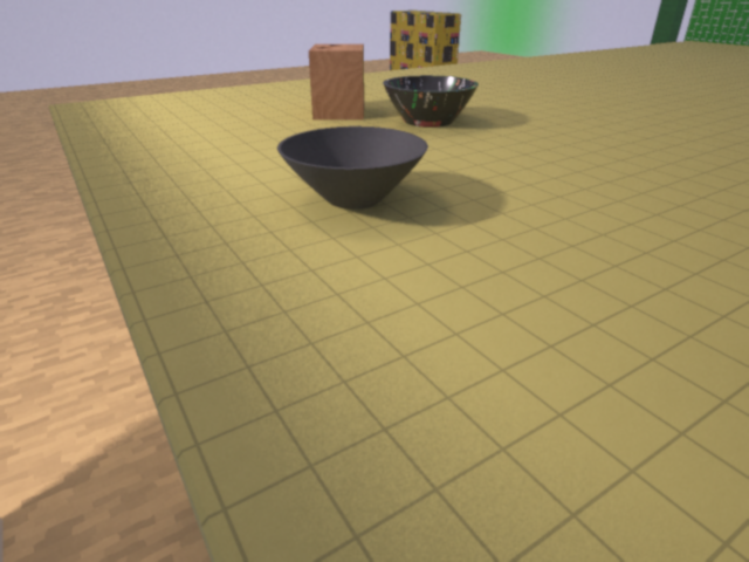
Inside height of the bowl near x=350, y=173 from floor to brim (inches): 1.1 inches
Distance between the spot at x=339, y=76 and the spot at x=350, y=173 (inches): 10.5 inches
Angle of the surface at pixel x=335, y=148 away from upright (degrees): 38°
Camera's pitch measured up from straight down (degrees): 59°
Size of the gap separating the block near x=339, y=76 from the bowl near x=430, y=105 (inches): 0.8 inches
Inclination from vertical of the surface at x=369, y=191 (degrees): 41°
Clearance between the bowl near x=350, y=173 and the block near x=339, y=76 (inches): 6.8 inches
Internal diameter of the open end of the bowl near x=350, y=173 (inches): 3.5 inches
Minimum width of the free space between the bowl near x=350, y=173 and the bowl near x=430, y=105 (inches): 5.1 inches
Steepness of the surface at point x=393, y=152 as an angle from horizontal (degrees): 51°
